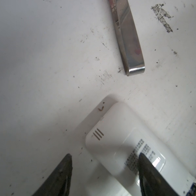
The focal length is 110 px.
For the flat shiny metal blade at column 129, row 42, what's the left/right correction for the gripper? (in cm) right: 3.0
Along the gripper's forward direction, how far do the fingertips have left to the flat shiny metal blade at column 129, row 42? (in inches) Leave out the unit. 2.9
